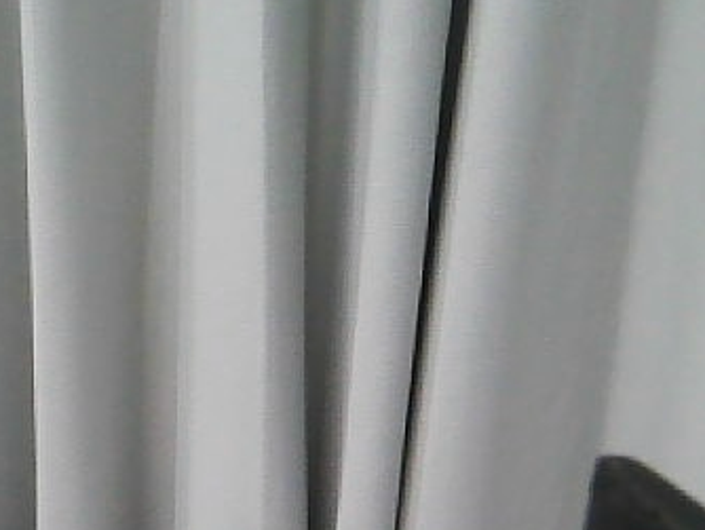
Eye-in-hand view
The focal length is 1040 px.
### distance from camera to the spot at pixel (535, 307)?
64.1 centimetres

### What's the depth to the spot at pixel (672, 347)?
65.7 centimetres

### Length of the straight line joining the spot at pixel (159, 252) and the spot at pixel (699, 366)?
34.0 centimetres

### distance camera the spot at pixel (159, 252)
67.1 centimetres

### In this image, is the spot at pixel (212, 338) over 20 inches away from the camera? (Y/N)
Y

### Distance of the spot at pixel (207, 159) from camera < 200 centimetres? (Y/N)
Y

